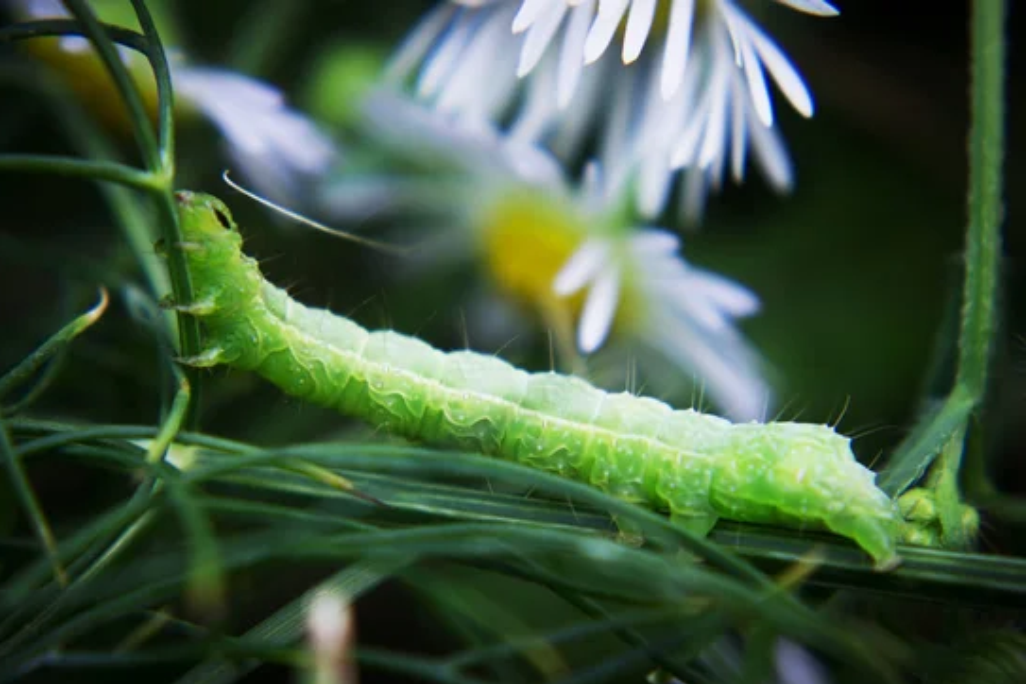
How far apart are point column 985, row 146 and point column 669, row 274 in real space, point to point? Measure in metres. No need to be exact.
0.02 m

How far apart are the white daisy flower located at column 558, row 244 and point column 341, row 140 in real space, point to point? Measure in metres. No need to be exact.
0.01 m

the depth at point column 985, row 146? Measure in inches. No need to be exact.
2 in

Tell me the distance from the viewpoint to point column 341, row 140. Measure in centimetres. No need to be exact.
7 cm

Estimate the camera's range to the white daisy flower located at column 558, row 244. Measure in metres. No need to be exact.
0.06 m

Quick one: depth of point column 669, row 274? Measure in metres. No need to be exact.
0.06 m

